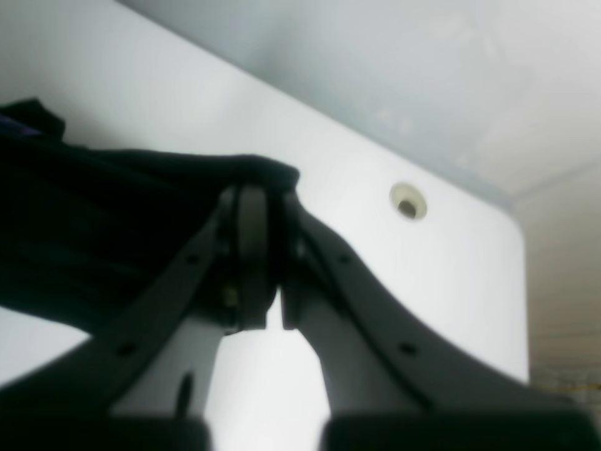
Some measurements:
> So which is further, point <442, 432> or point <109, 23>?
Point <109, 23>.
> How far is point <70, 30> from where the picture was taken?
~0.383 metres.
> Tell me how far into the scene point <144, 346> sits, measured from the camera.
~0.055 metres.
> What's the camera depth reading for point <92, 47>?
~0.388 metres.
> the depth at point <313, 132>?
~0.479 metres.
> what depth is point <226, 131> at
~0.424 metres.
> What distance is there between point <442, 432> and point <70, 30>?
~0.517 metres.
